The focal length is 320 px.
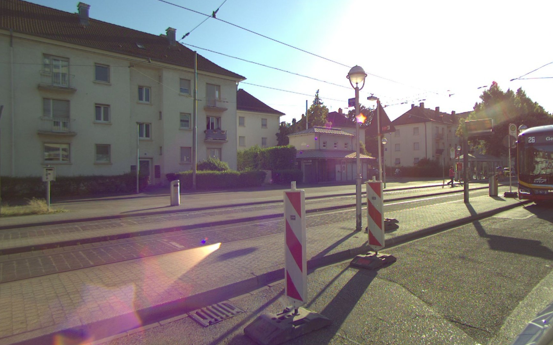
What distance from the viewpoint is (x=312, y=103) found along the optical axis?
231ft

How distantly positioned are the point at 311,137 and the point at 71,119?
22.6 metres

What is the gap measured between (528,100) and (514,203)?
56717 mm

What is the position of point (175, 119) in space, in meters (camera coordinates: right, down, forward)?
(-8.60, -4.38, 27.36)

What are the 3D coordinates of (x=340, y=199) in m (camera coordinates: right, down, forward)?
(3.19, 1.29, 15.87)

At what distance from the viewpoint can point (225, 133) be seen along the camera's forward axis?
29.6m

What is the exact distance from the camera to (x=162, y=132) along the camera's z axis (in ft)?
87.9

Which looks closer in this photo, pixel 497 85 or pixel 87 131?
pixel 87 131

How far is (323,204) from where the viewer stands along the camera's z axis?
12496 millimetres

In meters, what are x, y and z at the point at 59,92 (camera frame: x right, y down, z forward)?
(-14.85, -5.33, 22.08)

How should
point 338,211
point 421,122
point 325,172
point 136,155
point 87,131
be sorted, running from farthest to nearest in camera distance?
point 421,122
point 325,172
point 136,155
point 87,131
point 338,211

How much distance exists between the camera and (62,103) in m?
22.4

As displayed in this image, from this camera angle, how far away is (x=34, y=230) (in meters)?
8.94

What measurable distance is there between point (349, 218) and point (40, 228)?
8.92 m

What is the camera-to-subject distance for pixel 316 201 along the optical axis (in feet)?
49.9

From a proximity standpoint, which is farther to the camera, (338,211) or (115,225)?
(338,211)

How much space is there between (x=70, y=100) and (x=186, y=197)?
11.8m

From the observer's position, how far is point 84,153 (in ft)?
75.7

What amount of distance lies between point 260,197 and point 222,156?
13532 millimetres

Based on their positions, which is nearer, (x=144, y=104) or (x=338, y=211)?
(x=338, y=211)

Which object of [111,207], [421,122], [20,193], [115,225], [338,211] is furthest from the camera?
[421,122]

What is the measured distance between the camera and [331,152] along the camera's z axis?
3506cm

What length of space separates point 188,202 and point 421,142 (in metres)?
56.6
